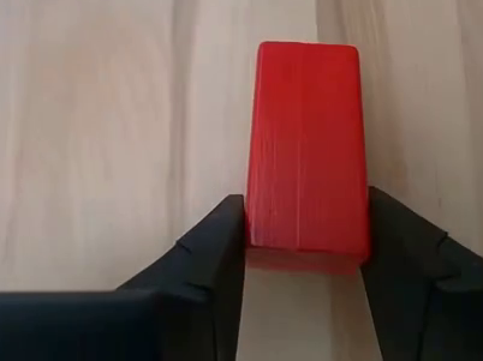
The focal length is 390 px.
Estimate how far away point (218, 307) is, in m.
0.064
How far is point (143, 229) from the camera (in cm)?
11.4
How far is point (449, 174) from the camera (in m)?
0.116
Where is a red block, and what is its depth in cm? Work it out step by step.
Position in the image: (306, 176)
Endpoints: (250, 157), (364, 157)
Size in the image = 364 - 250 = 114 px
Physical size ~ 2.7 cm
Depth = focal length * physical size / size in the image = 390 * 2.7 / 114 = 9.2 cm
